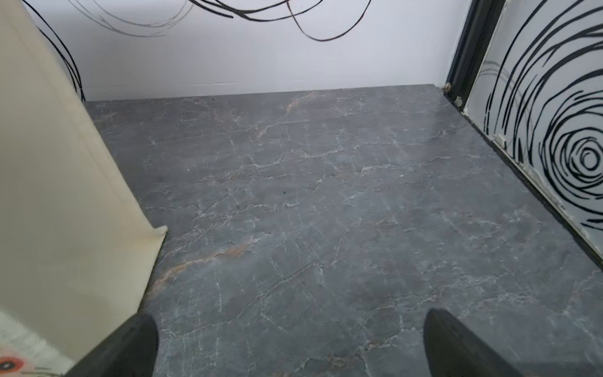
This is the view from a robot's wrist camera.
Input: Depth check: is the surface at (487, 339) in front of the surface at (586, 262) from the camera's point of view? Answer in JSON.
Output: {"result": true}
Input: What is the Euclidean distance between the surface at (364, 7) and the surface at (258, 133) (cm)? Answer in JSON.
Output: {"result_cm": 23}
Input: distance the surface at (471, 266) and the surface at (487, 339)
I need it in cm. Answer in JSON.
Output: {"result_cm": 5}
